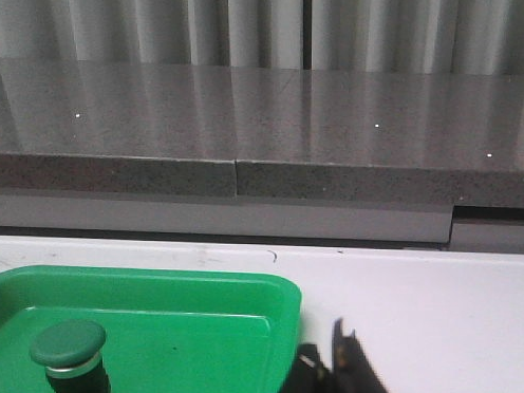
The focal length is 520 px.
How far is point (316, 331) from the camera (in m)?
0.42
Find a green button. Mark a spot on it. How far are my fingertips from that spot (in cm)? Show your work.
Where the fingertips would meet: at (333, 382), depth ~ 11.7 cm
Green button: at (68, 343), depth ~ 28.2 cm
Ahead = object depth - fingertip depth = 28.2 - 11.7 = 16.5 cm
Right of the fingertips ~ -13.9 cm
Down from the fingertips ~ 2.4 cm
Distance = sqrt(ahead**2 + right**2 + down**2) = sqrt(16.5**2 + (-13.9)**2 + 2.4**2) = 21.7 cm
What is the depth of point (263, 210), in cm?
54.9
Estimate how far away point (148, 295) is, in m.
0.44
